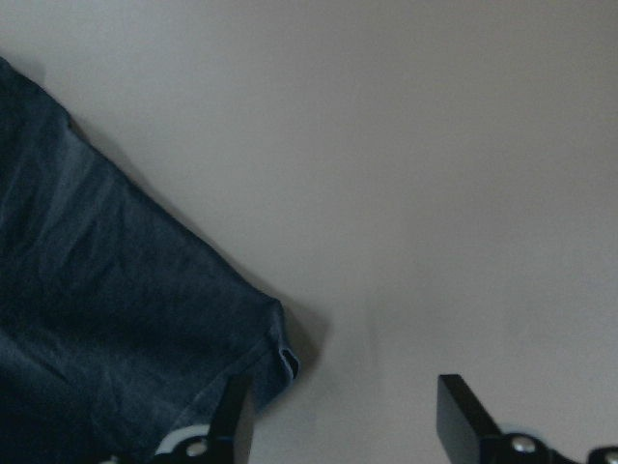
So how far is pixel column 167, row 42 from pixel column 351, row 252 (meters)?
0.160 meters
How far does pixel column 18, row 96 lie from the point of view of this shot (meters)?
0.263 meters
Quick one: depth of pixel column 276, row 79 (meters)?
0.230 meters
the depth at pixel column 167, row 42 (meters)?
0.251 meters
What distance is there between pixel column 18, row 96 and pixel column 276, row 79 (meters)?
0.158 meters
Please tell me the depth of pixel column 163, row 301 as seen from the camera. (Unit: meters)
0.229 meters
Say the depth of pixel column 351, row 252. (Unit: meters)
0.205 meters
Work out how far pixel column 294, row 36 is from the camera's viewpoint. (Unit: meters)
0.234 meters
